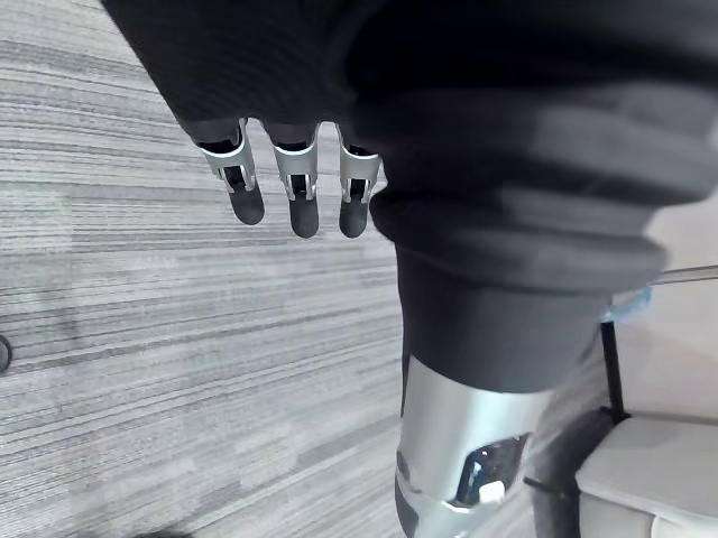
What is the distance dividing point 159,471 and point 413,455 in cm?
58.5

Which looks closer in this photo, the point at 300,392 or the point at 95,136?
the point at 95,136

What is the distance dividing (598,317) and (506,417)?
30 millimetres

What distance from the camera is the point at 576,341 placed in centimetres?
7.5

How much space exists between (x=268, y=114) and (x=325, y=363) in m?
0.662

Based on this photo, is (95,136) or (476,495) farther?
(95,136)

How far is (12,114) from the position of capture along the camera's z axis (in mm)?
451

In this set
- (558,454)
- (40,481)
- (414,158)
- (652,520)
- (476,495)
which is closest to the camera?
(414,158)

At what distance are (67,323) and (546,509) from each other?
1377mm

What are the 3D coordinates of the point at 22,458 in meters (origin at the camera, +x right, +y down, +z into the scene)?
(-0.442, 0.228, 0.425)

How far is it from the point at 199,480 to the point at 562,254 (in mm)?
658

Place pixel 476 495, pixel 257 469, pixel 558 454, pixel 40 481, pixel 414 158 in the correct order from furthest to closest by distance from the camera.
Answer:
1. pixel 558 454
2. pixel 257 469
3. pixel 40 481
4. pixel 476 495
5. pixel 414 158

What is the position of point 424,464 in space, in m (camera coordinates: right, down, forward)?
(0.014, 0.049, 0.090)

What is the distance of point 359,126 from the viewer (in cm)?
6.5

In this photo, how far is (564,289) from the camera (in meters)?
0.063

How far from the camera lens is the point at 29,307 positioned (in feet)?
1.470

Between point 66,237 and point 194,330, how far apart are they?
0.216 m

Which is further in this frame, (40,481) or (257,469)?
(257,469)

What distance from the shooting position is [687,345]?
133.1 cm

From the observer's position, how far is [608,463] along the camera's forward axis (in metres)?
1.026

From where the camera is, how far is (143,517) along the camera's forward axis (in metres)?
0.495

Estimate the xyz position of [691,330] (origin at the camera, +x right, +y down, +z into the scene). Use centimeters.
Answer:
(123.6, 19.2, 131.4)

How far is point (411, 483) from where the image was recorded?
0.322 feet
